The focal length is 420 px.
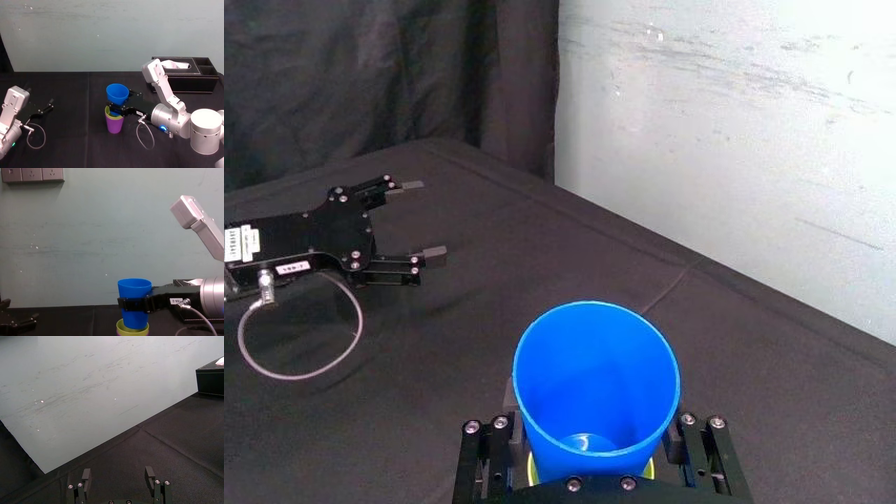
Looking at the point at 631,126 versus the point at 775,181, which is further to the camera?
the point at 631,126

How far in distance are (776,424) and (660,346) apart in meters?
0.236

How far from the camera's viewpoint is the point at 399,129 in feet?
2.532

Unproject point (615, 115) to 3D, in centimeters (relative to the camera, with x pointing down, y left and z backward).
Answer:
(-29.4, -10.5, -85.1)

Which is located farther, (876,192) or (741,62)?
(741,62)

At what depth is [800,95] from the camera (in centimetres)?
59.0

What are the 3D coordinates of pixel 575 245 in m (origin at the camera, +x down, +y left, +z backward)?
(-0.017, -0.014, -0.522)

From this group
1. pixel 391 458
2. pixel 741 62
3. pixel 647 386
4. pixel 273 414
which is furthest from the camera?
pixel 741 62

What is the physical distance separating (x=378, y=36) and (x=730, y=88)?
1.895ft

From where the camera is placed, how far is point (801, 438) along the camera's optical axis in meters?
0.318

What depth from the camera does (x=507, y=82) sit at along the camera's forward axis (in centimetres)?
79.2

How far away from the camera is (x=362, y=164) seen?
714 mm

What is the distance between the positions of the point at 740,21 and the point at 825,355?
495 mm

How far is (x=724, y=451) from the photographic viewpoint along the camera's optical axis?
0.142 metres

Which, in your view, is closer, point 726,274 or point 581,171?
point 726,274

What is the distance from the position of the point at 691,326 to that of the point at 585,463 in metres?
0.301

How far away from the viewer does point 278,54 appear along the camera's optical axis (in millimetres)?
609

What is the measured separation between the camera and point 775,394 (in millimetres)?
350

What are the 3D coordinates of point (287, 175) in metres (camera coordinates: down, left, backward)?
(-0.141, 0.465, -0.688)

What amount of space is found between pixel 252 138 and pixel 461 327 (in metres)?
0.514

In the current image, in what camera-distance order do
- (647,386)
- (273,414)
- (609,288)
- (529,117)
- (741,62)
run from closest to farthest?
1. (647,386)
2. (273,414)
3. (609,288)
4. (741,62)
5. (529,117)

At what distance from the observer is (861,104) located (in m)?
0.543

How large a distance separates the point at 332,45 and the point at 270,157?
0.207m
